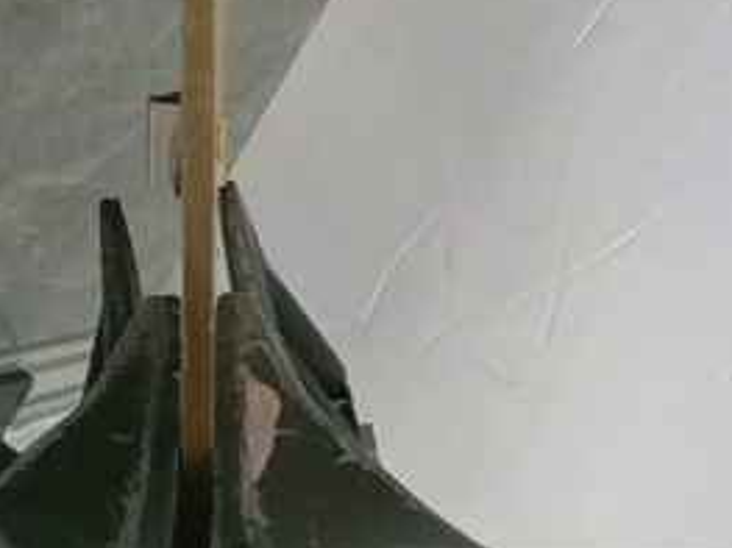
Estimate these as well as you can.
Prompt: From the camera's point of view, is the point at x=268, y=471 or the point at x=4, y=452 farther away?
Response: the point at x=4, y=452

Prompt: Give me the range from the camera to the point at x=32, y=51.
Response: around 21.1 in

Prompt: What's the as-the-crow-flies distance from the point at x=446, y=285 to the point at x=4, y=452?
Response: around 14.4 in

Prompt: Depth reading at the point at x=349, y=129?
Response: around 35.3 in

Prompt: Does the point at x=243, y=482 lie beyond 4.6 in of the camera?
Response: no

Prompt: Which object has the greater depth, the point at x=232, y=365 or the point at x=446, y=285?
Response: the point at x=446, y=285

